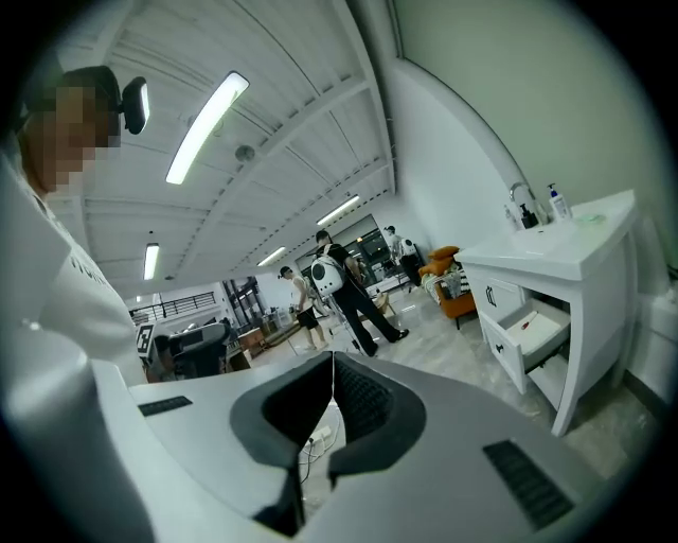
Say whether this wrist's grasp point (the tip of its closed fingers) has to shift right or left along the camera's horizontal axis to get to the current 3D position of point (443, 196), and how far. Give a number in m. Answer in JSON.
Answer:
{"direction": "right", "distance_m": 1.412}

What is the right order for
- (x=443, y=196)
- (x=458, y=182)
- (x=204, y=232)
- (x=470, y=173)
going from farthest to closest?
(x=204, y=232) > (x=443, y=196) > (x=458, y=182) > (x=470, y=173)

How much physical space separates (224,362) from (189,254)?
358.2 cm

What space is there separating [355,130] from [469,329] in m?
2.949

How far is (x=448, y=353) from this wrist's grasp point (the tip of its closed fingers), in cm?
159.3

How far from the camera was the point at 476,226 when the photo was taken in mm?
1318

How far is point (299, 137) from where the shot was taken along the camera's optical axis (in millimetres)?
1687

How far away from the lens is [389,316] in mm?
2848

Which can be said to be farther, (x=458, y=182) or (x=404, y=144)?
(x=404, y=144)

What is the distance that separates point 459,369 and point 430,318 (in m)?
1.107

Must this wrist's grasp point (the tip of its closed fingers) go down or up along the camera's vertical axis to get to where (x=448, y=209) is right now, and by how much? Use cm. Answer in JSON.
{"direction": "up", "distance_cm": 91.3}

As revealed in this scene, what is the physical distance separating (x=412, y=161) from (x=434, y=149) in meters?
0.881

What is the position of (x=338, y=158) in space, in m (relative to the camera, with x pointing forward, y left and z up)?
(2.409, -0.050, 1.989)

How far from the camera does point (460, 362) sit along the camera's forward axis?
0.983 m

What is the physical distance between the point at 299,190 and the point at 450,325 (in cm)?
321.9

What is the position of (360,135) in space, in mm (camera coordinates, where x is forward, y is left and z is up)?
(2032, -394, 2175)

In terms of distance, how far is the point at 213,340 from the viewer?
0.199 meters

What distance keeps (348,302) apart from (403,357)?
86.0 cm

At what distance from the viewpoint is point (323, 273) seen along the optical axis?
1.779 meters

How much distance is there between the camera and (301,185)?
270.1 centimetres

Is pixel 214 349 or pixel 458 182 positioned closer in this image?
pixel 214 349

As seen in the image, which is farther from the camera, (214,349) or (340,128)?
(340,128)

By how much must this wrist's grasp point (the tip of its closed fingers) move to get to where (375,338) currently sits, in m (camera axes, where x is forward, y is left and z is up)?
(2.157, -0.606, -0.919)

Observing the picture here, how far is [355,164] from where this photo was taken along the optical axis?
2.753 meters

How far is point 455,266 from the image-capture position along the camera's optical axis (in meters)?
2.133

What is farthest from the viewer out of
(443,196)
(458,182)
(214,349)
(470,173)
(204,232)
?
(204,232)

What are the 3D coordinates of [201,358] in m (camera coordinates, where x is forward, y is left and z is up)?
(0.182, 0.201, -0.128)
